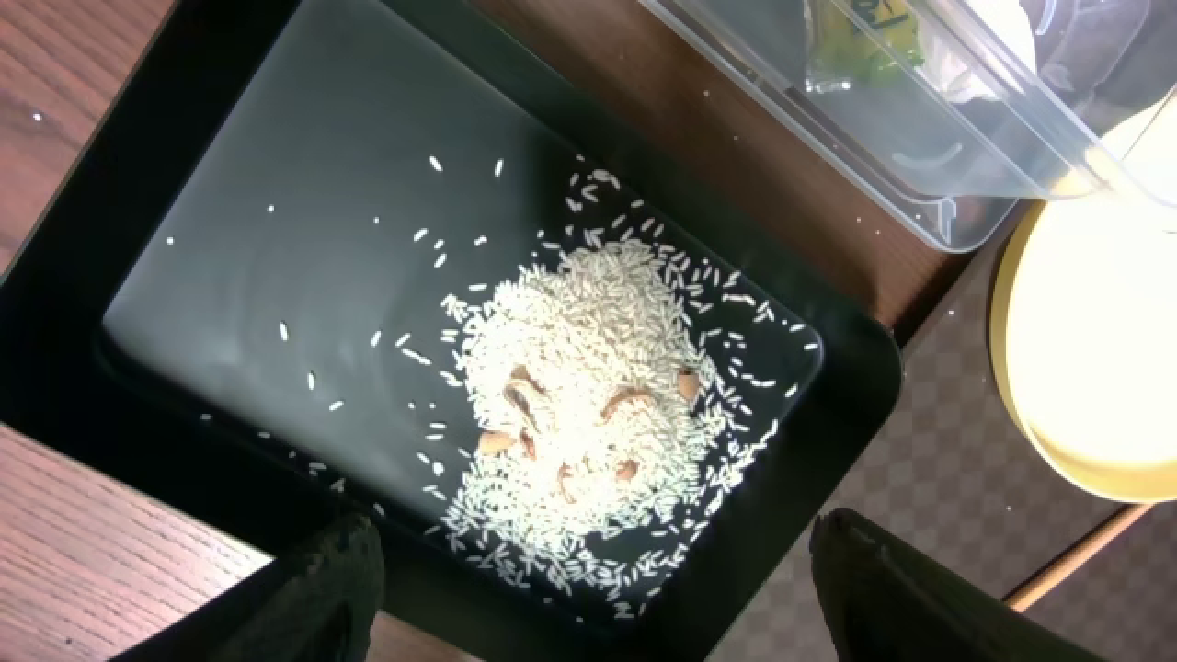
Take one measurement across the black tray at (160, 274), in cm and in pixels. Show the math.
Actual size ≈ 27.5 cm
Opposite edges: (104, 129), (778, 556)
Size in the image = √((778 - 104)² + (556 - 129)²) = 798 px
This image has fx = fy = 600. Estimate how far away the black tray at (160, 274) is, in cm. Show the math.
Distance from the camera = focal length × actual size / size in the image = 600 × 27.5 / 798 = 20.7 cm
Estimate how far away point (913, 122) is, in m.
0.23
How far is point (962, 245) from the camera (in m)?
0.26
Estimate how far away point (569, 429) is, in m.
0.24
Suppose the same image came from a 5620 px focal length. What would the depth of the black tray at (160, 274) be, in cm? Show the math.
Distance from the camera = focal length × actual size / size in the image = 5620 × 27.5 / 798 = 193.7 cm
